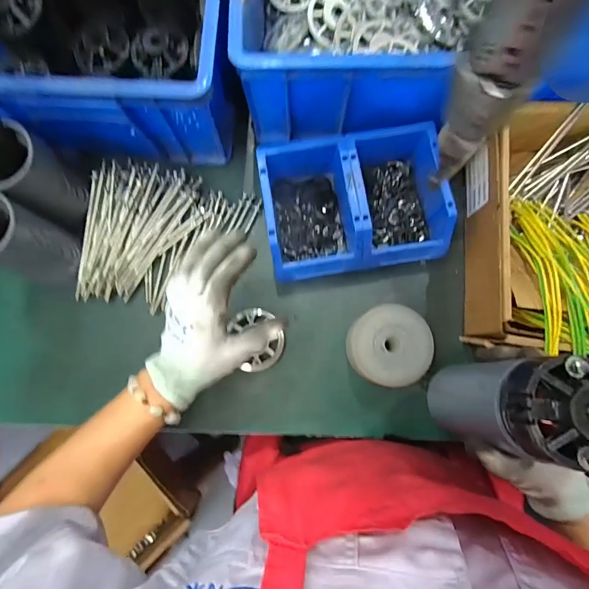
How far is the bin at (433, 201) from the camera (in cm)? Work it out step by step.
Edge pixels: (393, 127), (412, 262)
Real span ≈ 16.7 cm
Span in the image = √((412 − 393)² + (262 − 127)²) = 136 px
Focal length ≈ 370 px
Depth = focal length × real span / span in the image = 370 × 16.7 / 136 = 45.4 cm
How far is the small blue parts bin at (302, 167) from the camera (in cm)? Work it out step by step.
Edge pixels: (301, 141), (322, 277)
Real span ≈ 16.9 cm
Span in the image = √((322 − 301)² + (277 − 141)²) = 138 px
Depth = focal length × real span / span in the image = 370 × 16.9 / 138 = 45.3 cm
